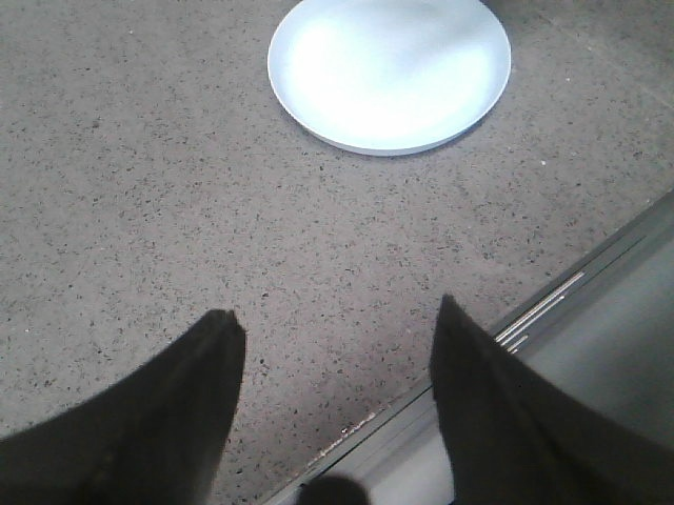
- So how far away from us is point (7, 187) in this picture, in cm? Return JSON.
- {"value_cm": 38.1}
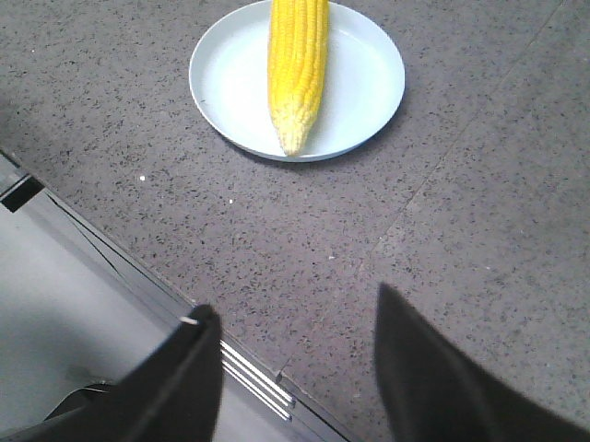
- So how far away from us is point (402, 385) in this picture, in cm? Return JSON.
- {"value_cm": 11.0}
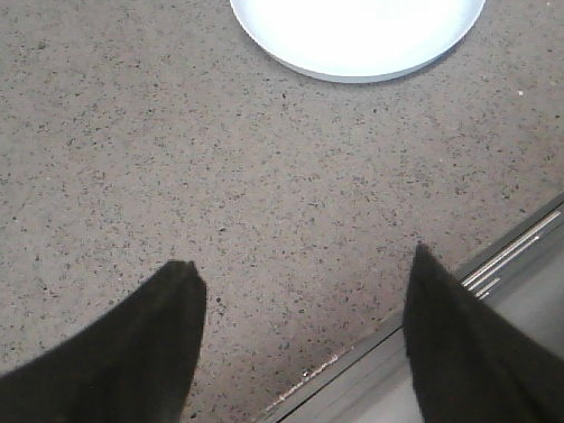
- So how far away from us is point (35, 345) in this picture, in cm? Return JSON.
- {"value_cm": 31.2}
